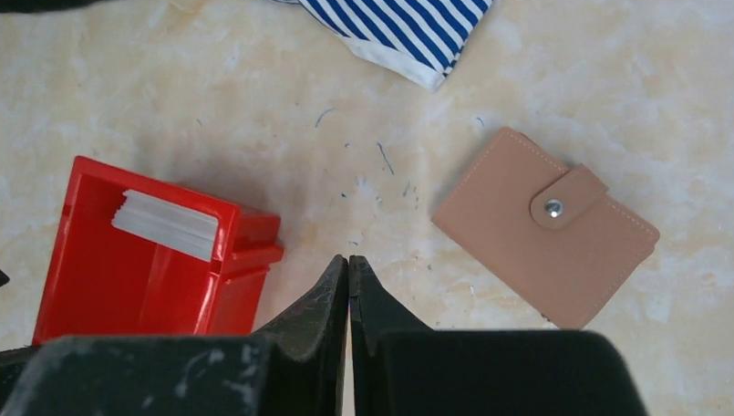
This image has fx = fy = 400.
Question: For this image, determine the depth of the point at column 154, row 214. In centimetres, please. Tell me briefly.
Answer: The point at column 154, row 214 has a depth from the camera of 24.8cm.

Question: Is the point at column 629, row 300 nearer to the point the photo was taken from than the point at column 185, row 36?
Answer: Yes

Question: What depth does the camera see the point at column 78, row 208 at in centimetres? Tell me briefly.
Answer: The point at column 78, row 208 lies at roughly 24.2cm from the camera.

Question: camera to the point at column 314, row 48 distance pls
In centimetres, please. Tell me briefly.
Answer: Along the camera's viewing axis, the point at column 314, row 48 is 28.4cm out.

